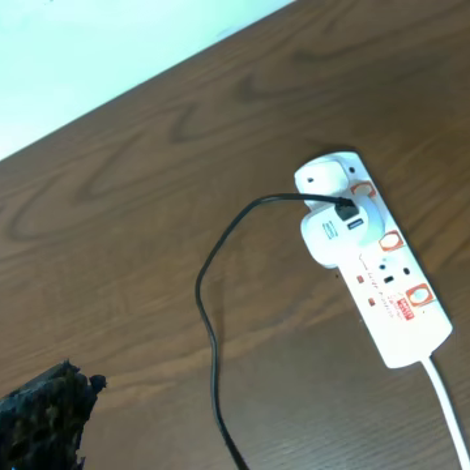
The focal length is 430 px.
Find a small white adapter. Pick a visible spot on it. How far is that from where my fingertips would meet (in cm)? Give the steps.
Where the fingertips would meet: pixel (278, 388), depth ~ 9.5 cm
Small white adapter: pixel (354, 239), depth ~ 36.3 cm
Ahead = object depth - fingertip depth = 36.3 - 9.5 = 26.8 cm
Right of the fingertips ~ 6.4 cm
Down from the fingertips ~ -2.9 cm
Distance = sqrt(ahead**2 + right**2 + down**2) = sqrt(26.8**2 + 6.4**2 + (-2.9)**2) = 27.7 cm
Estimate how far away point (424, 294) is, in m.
0.37
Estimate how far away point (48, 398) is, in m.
0.08
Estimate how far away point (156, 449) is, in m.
0.42
